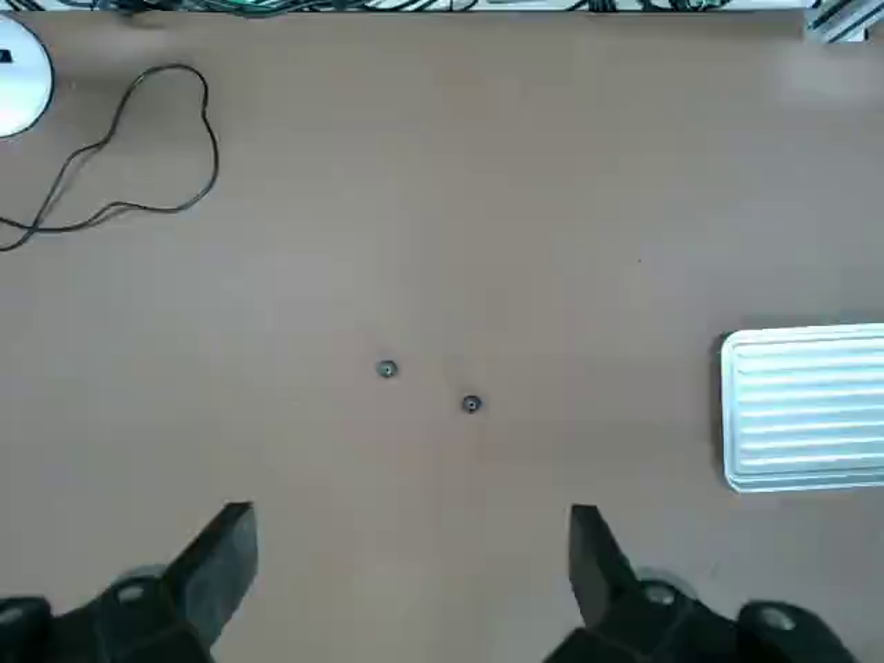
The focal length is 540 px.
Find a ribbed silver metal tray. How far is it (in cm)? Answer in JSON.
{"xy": [803, 387], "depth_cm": 65.5}
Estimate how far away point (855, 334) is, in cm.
65.2
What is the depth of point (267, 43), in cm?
63.8
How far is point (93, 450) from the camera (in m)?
0.652
